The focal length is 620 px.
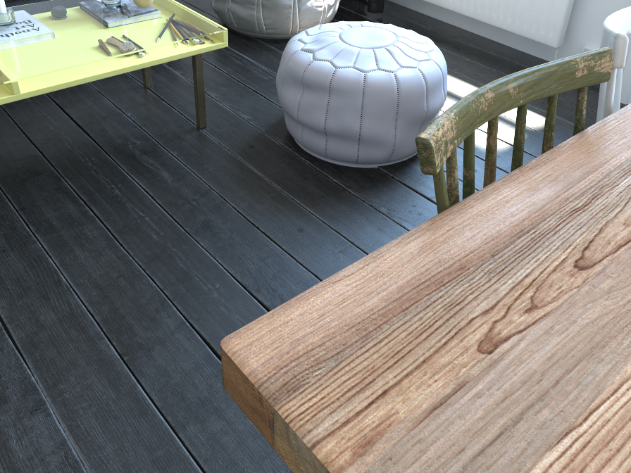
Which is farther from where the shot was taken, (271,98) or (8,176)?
(271,98)

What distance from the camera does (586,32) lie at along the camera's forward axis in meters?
2.74

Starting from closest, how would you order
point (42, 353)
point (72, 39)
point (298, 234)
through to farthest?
point (42, 353), point (298, 234), point (72, 39)

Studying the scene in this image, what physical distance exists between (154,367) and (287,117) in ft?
3.51

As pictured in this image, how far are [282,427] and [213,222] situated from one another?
1377 millimetres

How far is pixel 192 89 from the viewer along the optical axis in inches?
101

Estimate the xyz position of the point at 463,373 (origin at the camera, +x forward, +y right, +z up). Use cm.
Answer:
(59, 14, -12)

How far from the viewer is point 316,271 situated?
1735 mm

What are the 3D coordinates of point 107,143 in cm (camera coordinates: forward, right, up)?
(221, -74, 33)

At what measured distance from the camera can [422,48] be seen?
6.89ft

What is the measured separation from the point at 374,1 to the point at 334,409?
3.12 metres

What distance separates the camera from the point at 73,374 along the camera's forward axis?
145 cm

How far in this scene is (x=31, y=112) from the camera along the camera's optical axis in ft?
7.73

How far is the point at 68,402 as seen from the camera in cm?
140

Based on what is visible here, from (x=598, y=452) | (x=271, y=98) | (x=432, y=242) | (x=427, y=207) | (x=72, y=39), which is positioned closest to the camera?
(x=598, y=452)

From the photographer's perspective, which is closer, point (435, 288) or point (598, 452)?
point (598, 452)

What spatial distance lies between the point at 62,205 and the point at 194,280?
55cm

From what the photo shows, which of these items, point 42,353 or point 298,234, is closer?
point 42,353

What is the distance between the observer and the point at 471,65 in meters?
2.88

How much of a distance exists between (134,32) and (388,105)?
9.92m

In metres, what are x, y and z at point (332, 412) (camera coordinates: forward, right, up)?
(0.55, 0.01, -0.15)

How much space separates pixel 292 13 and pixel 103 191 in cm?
141

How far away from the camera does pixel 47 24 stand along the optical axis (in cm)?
1047
